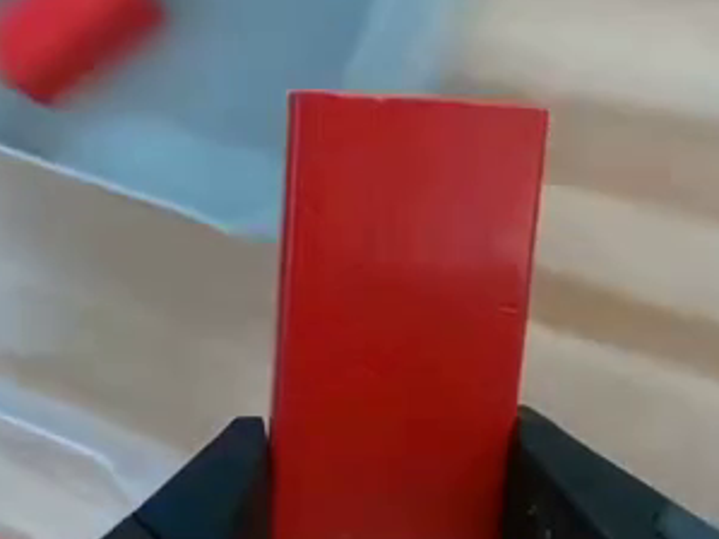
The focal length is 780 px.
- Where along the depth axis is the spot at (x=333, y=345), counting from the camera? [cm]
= 9.5
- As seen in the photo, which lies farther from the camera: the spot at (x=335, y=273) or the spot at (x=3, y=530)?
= spot at (x=3, y=530)
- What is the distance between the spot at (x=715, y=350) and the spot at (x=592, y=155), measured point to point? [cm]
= 7.1
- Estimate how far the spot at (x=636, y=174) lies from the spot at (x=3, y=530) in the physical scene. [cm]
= 26.5
